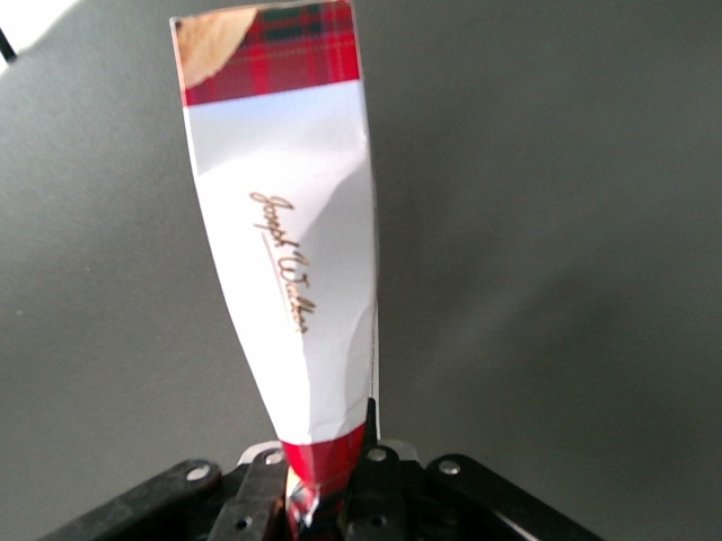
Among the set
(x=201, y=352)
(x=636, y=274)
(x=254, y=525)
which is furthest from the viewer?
(x=201, y=352)

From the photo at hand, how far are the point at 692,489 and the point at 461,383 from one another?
0.099 meters

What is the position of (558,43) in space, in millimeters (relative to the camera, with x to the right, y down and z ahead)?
(82, -98, 182)

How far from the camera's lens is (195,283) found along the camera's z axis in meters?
0.205

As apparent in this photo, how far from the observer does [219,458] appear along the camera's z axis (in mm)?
204

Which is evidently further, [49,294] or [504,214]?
[49,294]

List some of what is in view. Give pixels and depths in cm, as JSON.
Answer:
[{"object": "red cookie box", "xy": [290, 259], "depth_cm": 8.3}]

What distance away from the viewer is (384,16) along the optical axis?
0.193 metres

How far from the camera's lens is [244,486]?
101 millimetres

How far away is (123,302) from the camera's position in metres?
0.211

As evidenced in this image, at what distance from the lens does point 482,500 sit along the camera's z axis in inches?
3.74

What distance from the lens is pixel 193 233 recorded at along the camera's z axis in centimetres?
20.6

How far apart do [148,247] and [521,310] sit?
17.4 centimetres

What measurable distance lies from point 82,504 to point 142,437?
0.047 m

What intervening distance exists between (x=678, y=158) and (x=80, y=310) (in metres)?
0.277

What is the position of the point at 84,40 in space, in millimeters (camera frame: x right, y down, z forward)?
(-138, -116, 214)

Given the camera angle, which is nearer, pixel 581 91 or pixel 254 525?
pixel 254 525

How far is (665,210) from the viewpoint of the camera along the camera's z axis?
0.177 meters
